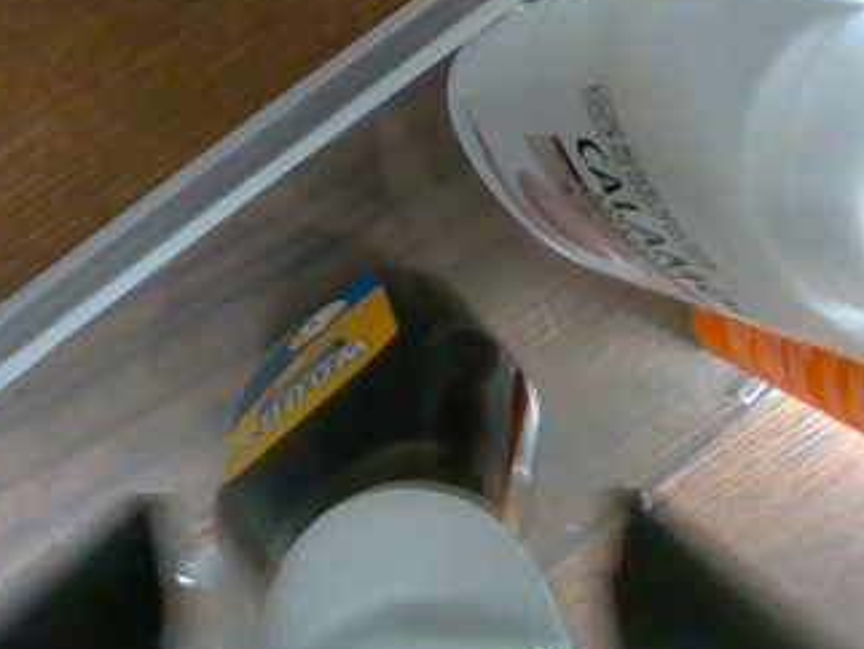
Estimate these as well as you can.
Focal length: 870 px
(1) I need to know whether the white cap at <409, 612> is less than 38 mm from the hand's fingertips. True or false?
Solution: true
